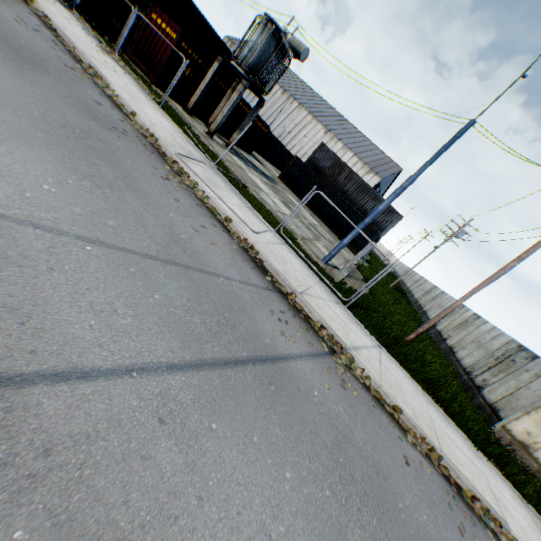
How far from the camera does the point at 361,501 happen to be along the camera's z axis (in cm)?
357

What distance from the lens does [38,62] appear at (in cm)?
648

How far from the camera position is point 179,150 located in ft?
29.7

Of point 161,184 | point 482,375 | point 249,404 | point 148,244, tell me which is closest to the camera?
point 249,404

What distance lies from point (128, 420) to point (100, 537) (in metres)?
0.74

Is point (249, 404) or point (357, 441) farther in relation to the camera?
point (357, 441)

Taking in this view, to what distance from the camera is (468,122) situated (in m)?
10.2

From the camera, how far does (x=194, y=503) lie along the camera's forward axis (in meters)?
2.22

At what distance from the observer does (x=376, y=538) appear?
3309 mm

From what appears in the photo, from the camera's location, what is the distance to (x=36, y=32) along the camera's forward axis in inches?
316

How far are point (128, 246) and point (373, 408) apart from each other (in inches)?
225

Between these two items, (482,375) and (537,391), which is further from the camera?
(482,375)

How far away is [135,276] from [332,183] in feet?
97.7

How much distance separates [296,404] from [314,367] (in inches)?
51.1

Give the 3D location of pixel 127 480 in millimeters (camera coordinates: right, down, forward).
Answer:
(-1071, 1570, 2021)

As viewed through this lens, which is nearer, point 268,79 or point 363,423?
point 363,423

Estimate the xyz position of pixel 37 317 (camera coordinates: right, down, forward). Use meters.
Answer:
(-2.06, 0.42, 2.40)

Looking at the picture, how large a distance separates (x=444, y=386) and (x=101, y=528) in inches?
486

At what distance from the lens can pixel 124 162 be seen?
5883 millimetres

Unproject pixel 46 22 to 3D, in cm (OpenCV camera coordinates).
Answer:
(-791, -875, 954)

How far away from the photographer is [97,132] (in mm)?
6027

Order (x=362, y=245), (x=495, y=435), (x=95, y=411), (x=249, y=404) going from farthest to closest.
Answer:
(x=362, y=245)
(x=495, y=435)
(x=249, y=404)
(x=95, y=411)

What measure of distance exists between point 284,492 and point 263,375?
1.41m
